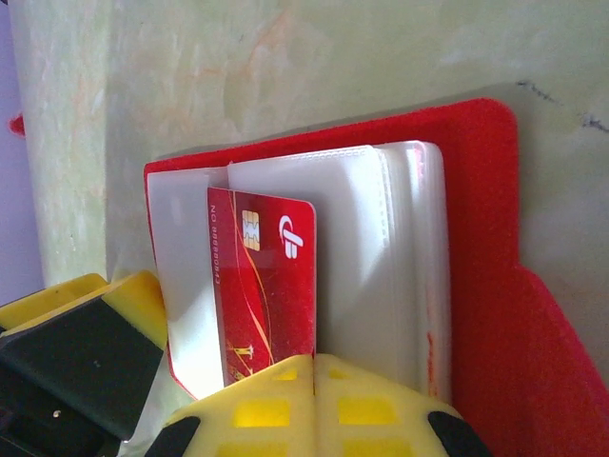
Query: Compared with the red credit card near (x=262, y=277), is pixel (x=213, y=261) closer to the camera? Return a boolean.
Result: False
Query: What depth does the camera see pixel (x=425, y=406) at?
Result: 6.6 cm.
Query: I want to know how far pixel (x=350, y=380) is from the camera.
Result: 7.6 cm.
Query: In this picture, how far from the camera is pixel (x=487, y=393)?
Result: 7.2 cm.
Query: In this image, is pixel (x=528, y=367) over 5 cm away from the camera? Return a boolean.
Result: True
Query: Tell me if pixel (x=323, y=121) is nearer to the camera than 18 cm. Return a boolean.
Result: True
